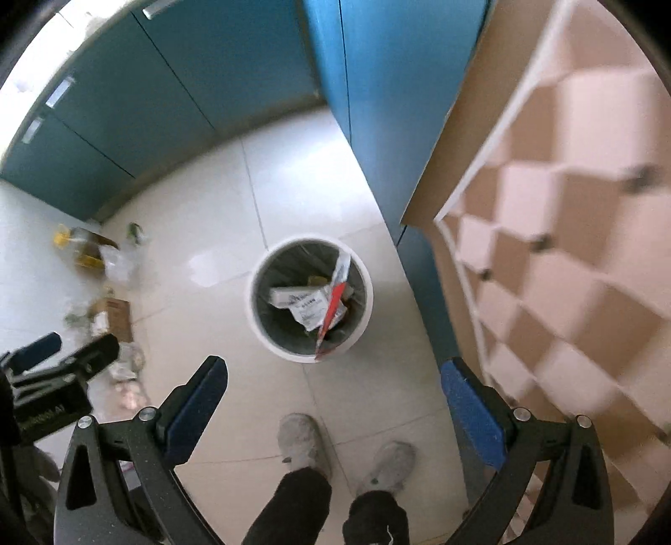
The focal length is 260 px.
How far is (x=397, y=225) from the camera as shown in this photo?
54.4 cm

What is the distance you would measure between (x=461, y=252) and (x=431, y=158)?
3.67 inches

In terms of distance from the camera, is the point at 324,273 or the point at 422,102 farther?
the point at 324,273

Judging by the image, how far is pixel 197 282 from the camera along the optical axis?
0.779 metres

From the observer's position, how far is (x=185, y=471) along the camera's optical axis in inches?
26.31

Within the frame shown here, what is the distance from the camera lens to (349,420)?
65.7cm

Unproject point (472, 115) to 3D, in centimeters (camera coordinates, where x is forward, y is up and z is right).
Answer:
(13.5, 11.5, 9.5)

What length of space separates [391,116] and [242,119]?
70.8cm

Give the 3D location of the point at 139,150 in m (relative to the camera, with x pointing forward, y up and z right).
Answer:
(0.656, 0.476, -0.711)

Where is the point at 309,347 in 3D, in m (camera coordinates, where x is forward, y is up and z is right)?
(0.518, -0.134, -0.052)

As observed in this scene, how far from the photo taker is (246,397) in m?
0.698

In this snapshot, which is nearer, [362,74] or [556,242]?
[556,242]

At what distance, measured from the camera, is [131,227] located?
0.856 metres

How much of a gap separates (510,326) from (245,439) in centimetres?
79.8

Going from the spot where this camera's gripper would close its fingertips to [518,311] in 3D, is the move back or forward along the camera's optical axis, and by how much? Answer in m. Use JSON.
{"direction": "forward", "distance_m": 0.028}

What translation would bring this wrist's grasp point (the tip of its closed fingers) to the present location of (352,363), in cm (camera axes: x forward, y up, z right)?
(55.5, -18.5, 4.5)

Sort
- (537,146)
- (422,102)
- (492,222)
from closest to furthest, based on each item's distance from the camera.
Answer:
(537,146) < (492,222) < (422,102)

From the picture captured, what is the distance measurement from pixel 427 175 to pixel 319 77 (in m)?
0.736

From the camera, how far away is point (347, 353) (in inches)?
27.19

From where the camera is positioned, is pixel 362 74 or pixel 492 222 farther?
pixel 362 74

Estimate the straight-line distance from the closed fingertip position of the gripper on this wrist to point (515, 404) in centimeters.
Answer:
17.7

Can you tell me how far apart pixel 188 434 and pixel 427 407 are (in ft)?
2.346

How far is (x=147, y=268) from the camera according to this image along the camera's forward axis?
81.7cm

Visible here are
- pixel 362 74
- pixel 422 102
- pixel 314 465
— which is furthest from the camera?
pixel 314 465

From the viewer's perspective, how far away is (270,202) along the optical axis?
0.791 metres

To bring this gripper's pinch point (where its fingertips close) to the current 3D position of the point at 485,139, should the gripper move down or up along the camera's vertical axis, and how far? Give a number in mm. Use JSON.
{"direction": "up", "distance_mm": 133}
